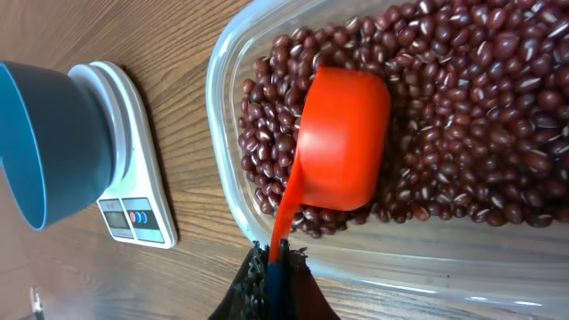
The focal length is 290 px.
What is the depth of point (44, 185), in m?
0.235
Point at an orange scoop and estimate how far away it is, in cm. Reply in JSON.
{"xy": [332, 179], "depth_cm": 10.7}
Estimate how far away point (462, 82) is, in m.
0.111
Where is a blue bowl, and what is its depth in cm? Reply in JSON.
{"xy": [56, 147], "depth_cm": 23.8}
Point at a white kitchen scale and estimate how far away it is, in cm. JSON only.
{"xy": [133, 203], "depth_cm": 32.8}
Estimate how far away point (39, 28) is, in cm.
47.3
